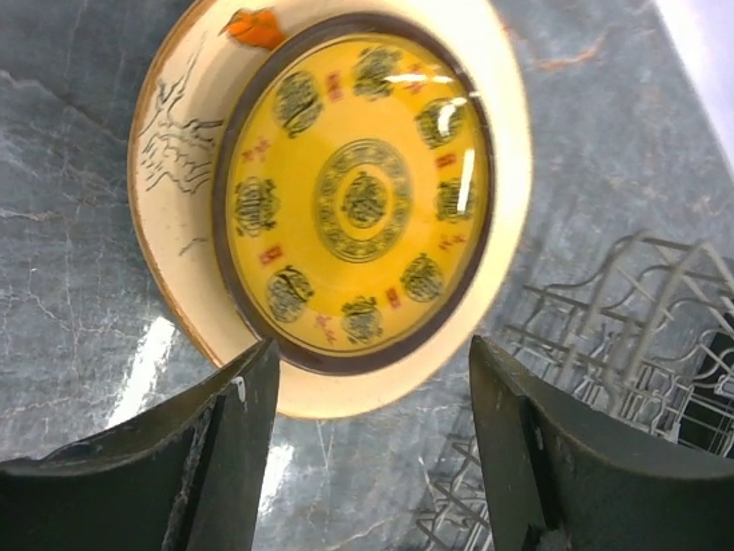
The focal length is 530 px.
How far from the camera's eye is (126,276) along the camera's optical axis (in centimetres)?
20.6

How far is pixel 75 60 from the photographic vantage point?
179 mm

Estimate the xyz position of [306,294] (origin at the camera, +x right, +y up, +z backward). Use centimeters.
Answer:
(-2.6, -0.8, -22.6)

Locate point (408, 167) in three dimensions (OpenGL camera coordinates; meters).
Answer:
(0.020, 0.051, -0.247)

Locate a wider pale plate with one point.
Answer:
[185,137]

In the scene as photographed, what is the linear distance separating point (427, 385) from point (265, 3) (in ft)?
0.768

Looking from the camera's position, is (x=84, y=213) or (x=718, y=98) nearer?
(x=84, y=213)

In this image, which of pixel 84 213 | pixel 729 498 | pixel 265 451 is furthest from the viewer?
pixel 84 213

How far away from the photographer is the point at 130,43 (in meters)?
0.188

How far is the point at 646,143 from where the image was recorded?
0.428 meters

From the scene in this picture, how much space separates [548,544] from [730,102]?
562 millimetres

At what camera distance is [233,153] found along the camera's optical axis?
186mm

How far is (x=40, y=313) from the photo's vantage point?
19.1 cm

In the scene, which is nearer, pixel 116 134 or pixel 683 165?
pixel 116 134

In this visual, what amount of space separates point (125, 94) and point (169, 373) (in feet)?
0.371

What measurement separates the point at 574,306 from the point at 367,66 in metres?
0.273

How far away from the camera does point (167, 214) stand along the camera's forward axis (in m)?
0.177

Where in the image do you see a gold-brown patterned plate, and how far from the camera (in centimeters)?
(358, 190), 23.2 centimeters

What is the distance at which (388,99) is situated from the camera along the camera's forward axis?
0.229m
